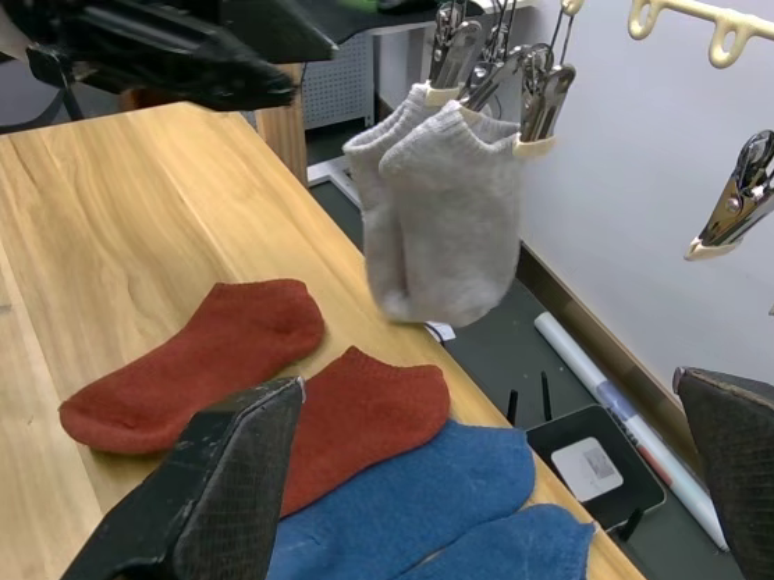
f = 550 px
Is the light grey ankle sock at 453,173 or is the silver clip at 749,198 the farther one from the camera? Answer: The light grey ankle sock
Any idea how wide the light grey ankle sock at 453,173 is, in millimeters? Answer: About 73 millimeters
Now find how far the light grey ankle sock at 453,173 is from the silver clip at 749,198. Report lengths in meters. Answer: About 0.148 meters
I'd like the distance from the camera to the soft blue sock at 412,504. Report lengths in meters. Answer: About 0.315 meters
